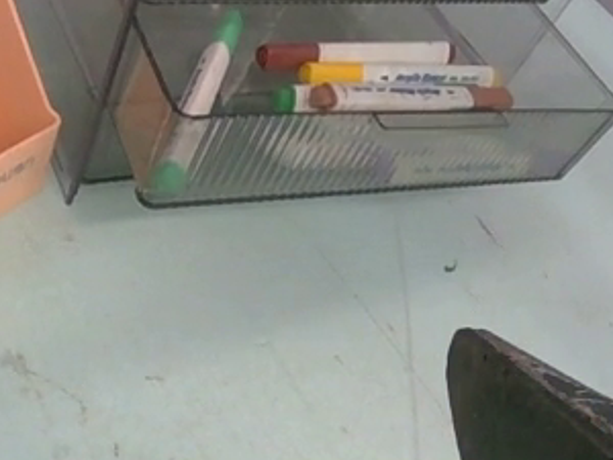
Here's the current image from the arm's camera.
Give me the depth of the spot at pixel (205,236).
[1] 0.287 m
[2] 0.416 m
2
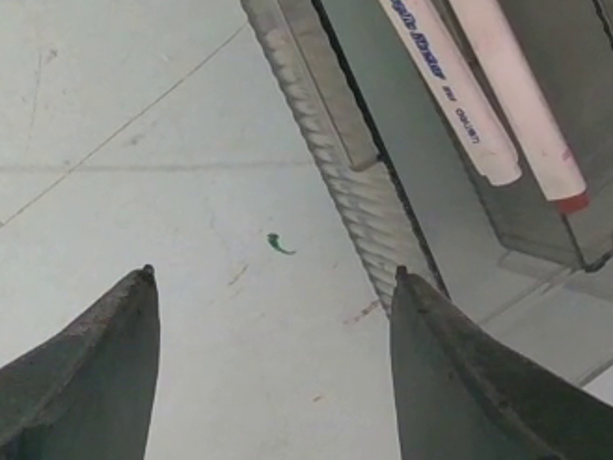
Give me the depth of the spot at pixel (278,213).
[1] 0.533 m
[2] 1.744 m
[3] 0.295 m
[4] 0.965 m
3
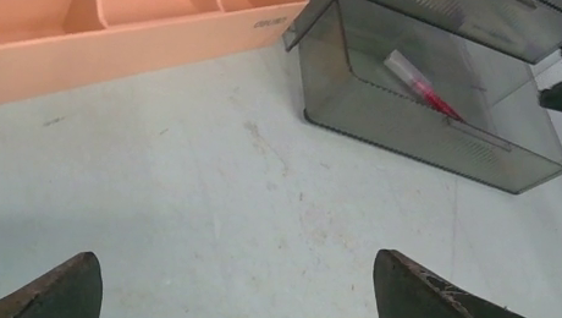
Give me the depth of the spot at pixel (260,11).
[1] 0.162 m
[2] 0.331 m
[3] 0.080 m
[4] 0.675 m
2
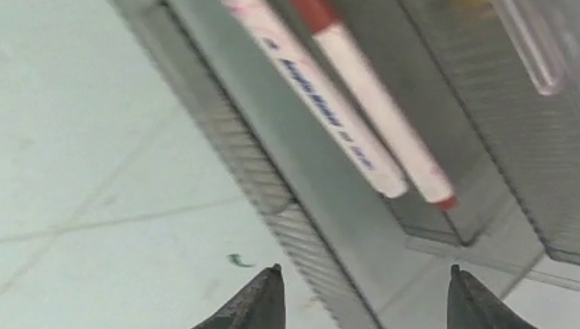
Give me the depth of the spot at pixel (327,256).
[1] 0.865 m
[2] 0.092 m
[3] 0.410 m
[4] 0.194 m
4
